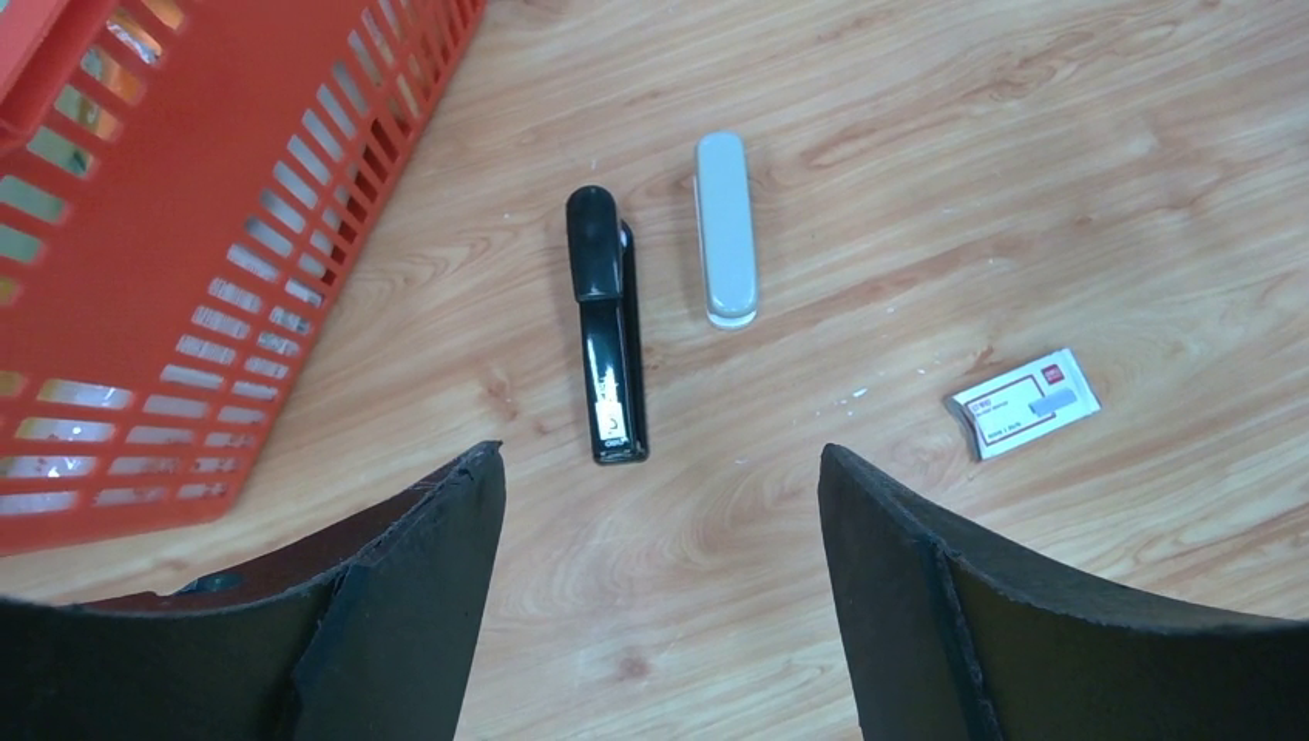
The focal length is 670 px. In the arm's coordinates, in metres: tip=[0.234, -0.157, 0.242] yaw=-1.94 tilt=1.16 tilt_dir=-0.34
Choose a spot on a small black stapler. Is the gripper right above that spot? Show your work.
Small black stapler: at (605, 324)
Going straight down, the gripper lands at: (689, 519)
Gap right in the image ≈ -0.043 m
Gap up in the image ≈ 0.097 m
Image right, in the arm's axes = (cos(yaw), sin(yaw)) = (cos(-1.94), sin(-1.94)) = (-0.361, -0.933)
Image up, in the arm's axes = (-sin(yaw), cos(yaw)) = (0.933, -0.361)
Move = gap right * image right + gap up * image up = -0.043 * (-0.361, -0.933) + 0.097 * (0.933, -0.361) = (0.106, 0.005) m
Goal = tip + move = (0.234, -0.157) + (0.106, 0.005) = (0.340, -0.152) m
Length of the move = sqrt(0.106^2 + 0.005^2) = 0.106 m
Lined up (within 0.02 m)? 0.106 >= 0.02, so no
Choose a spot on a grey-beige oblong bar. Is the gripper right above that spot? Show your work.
Grey-beige oblong bar: at (726, 229)
Going straight down, the gripper lands at: (689, 519)
Gap right in the image ≈ 0.022 m
Gap up in the image ≈ 0.152 m
Image right, in the arm's axes = (cos(yaw), sin(yaw)) = (cos(-1.94), sin(-1.94)) = (-0.361, -0.933)
Image up, in the arm's axes = (-sin(yaw), cos(yaw)) = (0.933, -0.361)
Move = gap right * image right + gap up * image up = 0.022 * (-0.361, -0.933) + 0.152 * (0.933, -0.361) = (0.134, -0.075) m
Goal = tip + move = (0.234, -0.157) + (0.134, -0.075) = (0.368, -0.232) m
Length of the move = sqrt(0.134^2 + (-0.075)^2) = 0.154 m
Lined up (within 0.02 m)? 0.154 >= 0.02, so no
